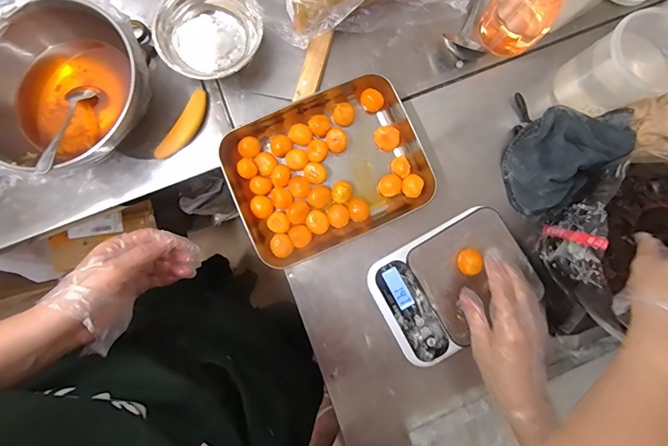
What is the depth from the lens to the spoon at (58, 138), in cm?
48.4
